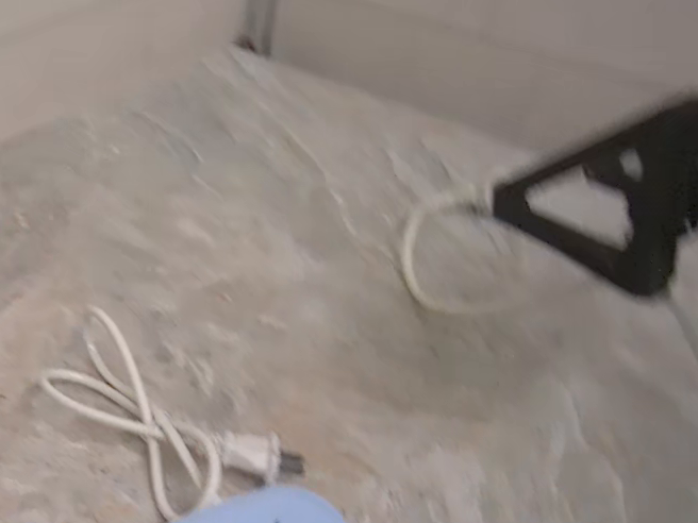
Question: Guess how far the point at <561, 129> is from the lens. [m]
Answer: 0.815 m

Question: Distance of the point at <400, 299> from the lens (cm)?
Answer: 54.5 cm

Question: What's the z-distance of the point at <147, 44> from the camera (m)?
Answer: 0.818 m

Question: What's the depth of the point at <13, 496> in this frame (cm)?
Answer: 34.3 cm

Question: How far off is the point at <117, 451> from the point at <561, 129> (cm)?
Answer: 56.2 cm

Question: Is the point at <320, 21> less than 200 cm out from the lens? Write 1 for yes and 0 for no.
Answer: 1

